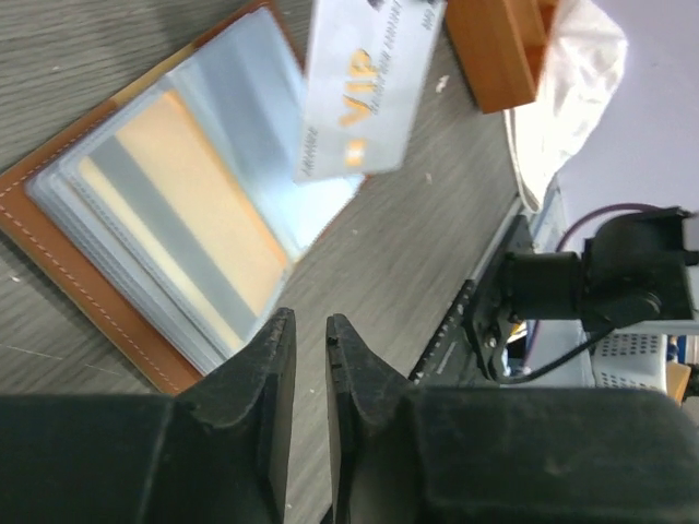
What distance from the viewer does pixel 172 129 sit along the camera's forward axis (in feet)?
0.53

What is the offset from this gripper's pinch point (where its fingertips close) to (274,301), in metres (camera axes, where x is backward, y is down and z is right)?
(-0.049, -0.002, -0.019)

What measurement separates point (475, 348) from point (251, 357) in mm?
328

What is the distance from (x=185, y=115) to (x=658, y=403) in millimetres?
167

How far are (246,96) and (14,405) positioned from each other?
0.594 ft

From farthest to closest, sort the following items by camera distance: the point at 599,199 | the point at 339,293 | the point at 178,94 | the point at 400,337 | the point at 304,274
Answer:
the point at 599,199 → the point at 400,337 → the point at 339,293 → the point at 304,274 → the point at 178,94

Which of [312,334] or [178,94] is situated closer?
[178,94]

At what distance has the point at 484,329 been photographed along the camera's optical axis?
40.4 centimetres

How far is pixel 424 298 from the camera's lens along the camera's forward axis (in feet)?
1.12

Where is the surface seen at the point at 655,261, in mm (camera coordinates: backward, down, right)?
(-363, 0, 226)

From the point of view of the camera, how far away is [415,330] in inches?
12.87

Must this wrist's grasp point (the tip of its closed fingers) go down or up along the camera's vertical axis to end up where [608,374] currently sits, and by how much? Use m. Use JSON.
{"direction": "down", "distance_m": 0.169}

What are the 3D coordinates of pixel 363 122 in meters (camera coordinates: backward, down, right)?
(-0.179, -0.053, 0.005)

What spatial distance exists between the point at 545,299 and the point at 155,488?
0.43 meters

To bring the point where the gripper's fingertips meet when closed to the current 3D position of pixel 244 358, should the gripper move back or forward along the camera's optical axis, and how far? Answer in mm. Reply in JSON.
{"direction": "back", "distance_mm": 49}

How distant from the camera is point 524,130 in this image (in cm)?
53.0

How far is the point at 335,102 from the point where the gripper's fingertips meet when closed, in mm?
78

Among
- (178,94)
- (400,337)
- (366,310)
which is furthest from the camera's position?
(400,337)

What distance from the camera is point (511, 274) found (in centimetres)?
44.1

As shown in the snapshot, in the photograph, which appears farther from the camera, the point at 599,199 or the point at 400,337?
the point at 599,199

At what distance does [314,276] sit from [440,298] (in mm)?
151

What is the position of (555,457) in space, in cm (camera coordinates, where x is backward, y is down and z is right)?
(-3.2, 1.3, 1.4)

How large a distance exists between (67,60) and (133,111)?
26 millimetres

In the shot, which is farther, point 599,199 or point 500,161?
point 599,199

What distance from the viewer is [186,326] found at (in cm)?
15.8

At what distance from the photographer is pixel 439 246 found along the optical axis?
0.37m

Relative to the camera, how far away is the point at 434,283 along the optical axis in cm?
35.5
